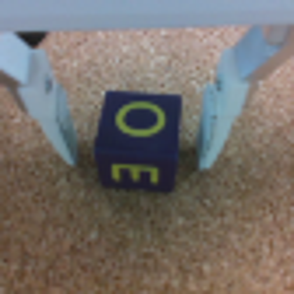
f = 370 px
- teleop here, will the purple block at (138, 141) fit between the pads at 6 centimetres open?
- Yes
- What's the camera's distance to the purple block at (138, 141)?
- Approximately 15.7 centimetres
